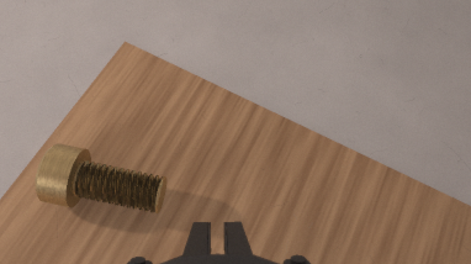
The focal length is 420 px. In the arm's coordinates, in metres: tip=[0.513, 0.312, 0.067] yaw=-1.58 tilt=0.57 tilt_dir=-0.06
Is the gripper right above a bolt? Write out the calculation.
Bolt: pixel (94, 181)
Where the gripper would land: (213, 259)
Offset right in the image ≈ -0.061 m
Offset up in the image ≈ 0.034 m
Image right, in the arm's axes = (cos(yaw), sin(yaw)) = (cos(-1.58), sin(-1.58)) = (-0.009, -1.000)
Image up, in the arm's axes = (-sin(yaw), cos(yaw)) = (1.000, -0.009)
Move = offset right × image right + offset up × image up = -0.061 × (-0.009, -1.000) + 0.034 × (1.000, -0.009) = (0.035, 0.061) m
New position = tip + move = (0.513, 0.312) + (0.035, 0.061) = (0.548, 0.373) m
Length of the move = √(0.035² + 0.061²) = 0.070 m
Lined up (within 0.02 m)? 0.070 ≥ 0.02, so no
